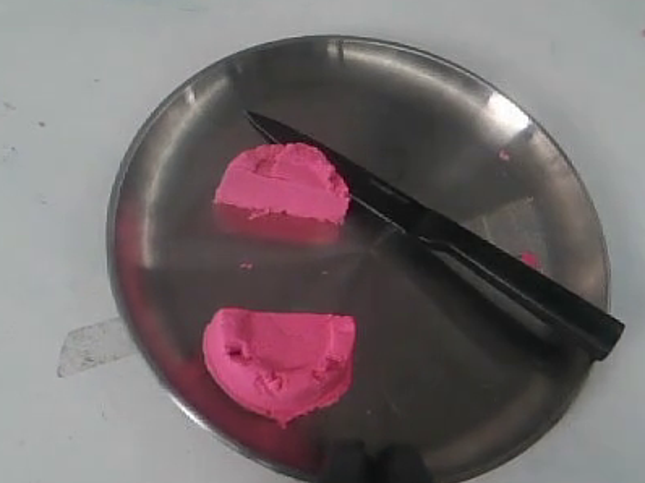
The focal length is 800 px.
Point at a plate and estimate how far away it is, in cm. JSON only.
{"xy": [457, 378], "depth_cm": 40.0}
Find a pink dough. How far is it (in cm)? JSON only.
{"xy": [281, 365], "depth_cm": 35.5}
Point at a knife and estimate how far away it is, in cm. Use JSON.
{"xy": [580, 321], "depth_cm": 40.1}
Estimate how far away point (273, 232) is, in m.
0.416
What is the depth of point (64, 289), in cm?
38.1
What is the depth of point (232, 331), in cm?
35.5
